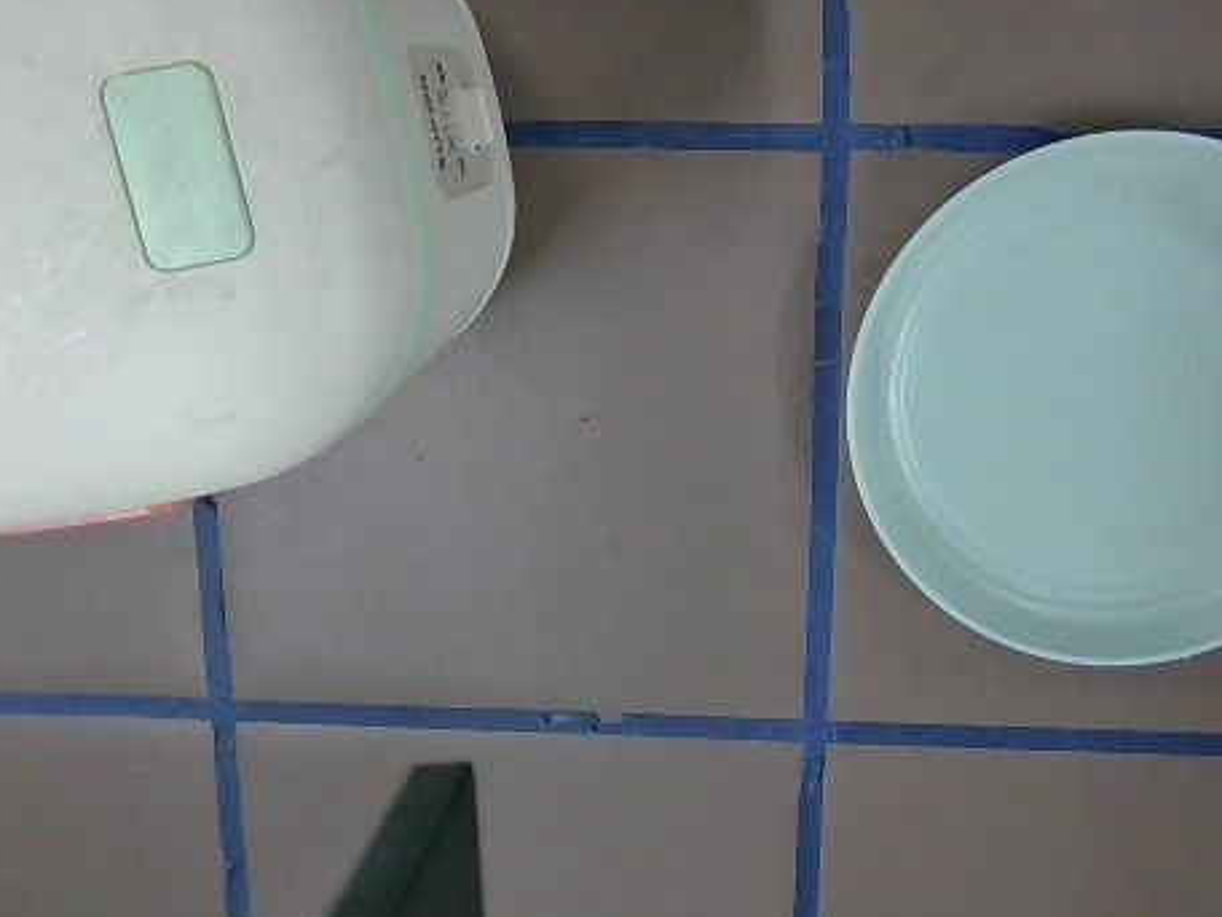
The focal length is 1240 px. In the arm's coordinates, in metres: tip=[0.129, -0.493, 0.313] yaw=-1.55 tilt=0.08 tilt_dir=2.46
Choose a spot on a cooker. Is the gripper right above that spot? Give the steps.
Cooker: at (215, 226)
Spot straight below the gripper: (832, 357)
Offset right in the image ≈ -0.143 m
Offset up in the image ≈ 0.065 m
Image right, in the arm's axes = (cos(yaw), sin(yaw)) = (cos(-1.55), sin(-1.55)) = (0.021, -1.000)
Image up, in the arm's axes = (-sin(yaw), cos(yaw)) = (1.000, 0.021)
Move = offset right · image right + offset up · image up = -0.143 · (0.021, -1.000) + 0.065 · (1.000, 0.021) = (0.062, 0.144) m
New position = tip + move = (0.129, -0.493) + (0.062, 0.144) = (0.191, -0.349) m
Length of the move = √(0.062² + 0.144²) = 0.157 m
Lined up (within 0.02 m)? 0.157 ≥ 0.02, so no
